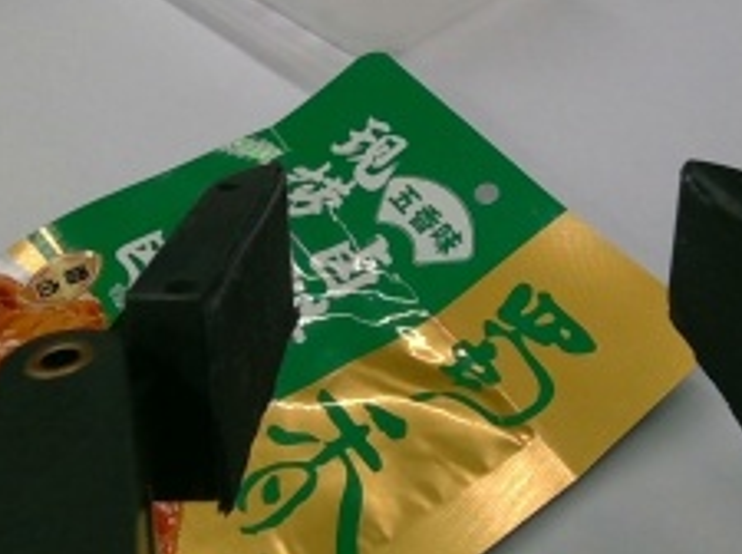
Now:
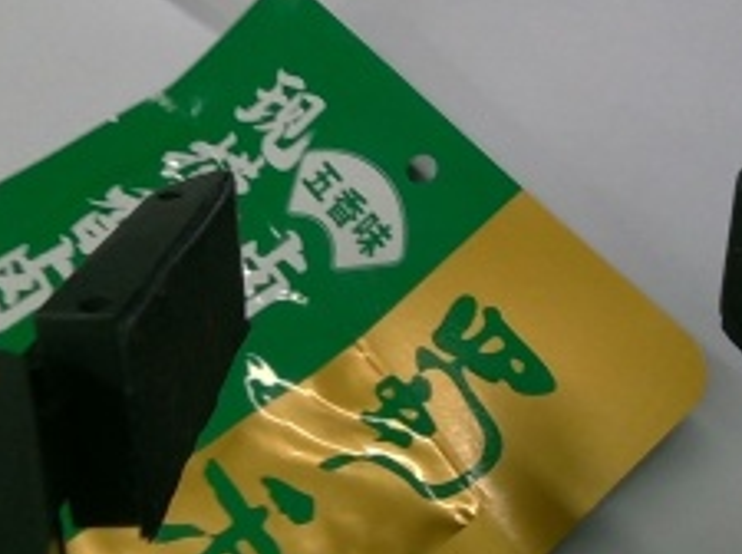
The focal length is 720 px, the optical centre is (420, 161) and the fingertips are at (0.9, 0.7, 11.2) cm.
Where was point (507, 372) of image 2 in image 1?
[557, 338]
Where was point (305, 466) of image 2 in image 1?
[398, 399]
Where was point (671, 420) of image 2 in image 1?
[679, 375]
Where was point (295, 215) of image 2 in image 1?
[382, 223]
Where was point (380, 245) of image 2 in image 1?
[453, 247]
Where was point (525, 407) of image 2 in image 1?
[572, 362]
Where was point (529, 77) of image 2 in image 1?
[564, 141]
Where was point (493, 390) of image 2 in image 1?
[546, 351]
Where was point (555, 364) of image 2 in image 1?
[595, 332]
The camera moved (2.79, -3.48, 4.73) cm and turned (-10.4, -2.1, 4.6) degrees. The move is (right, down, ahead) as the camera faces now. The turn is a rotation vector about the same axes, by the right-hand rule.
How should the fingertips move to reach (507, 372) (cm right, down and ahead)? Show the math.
Match in image 1: (557, 338)
Lens distortion: small
With the camera's turn undone = (557, 338) rotated by (10.4, 2.1, -4.6) degrees = (589, 193)
Parallax in y = 193 − 372 = -179 px
Pixels from centre = 193 − 161 = 32 px
Depth = (focal length × move down − pixels from centre × move ahead) / parallax = (720 × (-3.48) − 32 × 4.73) / (-179) = (-2505.6 − 151.36) / (-179) = -2656.96 / (-179) = 14.8 cm
Right of the camera = (x − centre x) × depth / focal length = (507 − 420) × 14.8 / 720 = 1.8 cm
Down from the camera = (y − centre y) × depth / focal length = (372 − 161) × 14.8 / 720 = 4.3 cm
From the fingertips = (right, down, depth) − fingertips = (1.8, 4.3, 14.8) − (0.9, 0.7, 11.2) = (0.9, 3.6, 3.6) cm
Is that point where the fingertips would close? no
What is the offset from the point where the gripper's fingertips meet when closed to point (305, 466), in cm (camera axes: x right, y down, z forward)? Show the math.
Match in image 1: (398, 399)
Lens distortion: small
With the camera's turn undone = (398, 399) rotated by (10.4, 2.1, -4.6) degrees = (438, 261)
Parallax in y = 261 − 466 = -205 px
Pixels from centre = 261 − 161 = 100 px
Depth = (focal length × move down − pixels from centre × move ahead) / parallax = (720 × (-3.48) − 100 × 4.73) / (-205) = (-2505.6 − 473) / (-205) = -2978.6 / (-205) = 14.5 cm
Right of the camera = (x − centre x) × depth / focal length = (305 − 420) × 14.5 / 720 = -2.3 cm
Down from the camera = (y − centre y) × depth / focal length = (466 − 161) × 14.5 / 720 = 6.1 cm
From the fingertips = (right, down, depth) − fingertips = (-2.3, 6.1, 14.5) − (0.9, 0.7, 11.2) = (-3.2, 5.4, 3.3) cm
Is that point where the fingertips would close? no
